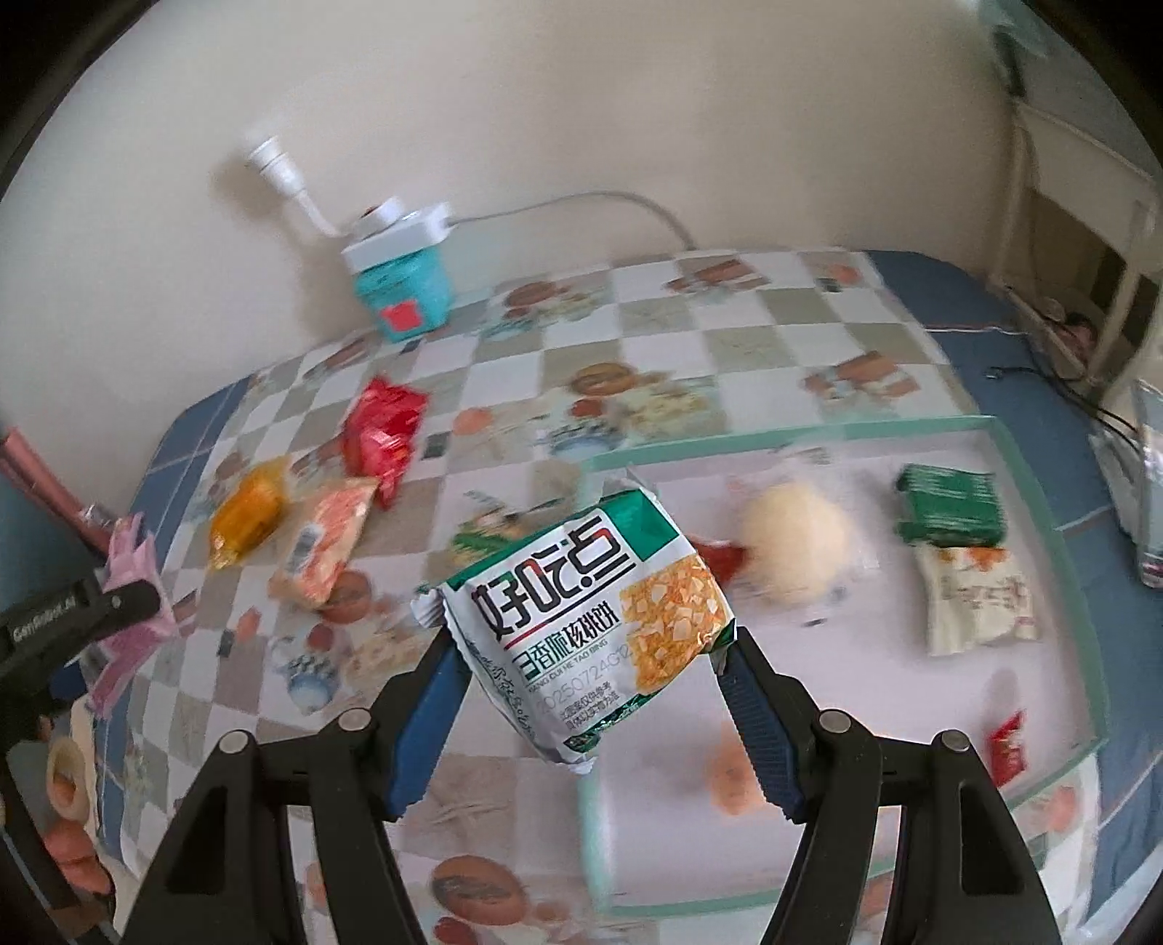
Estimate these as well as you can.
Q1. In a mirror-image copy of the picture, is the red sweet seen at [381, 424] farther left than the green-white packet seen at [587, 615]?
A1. no

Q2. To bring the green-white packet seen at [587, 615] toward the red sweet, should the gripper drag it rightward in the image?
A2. no

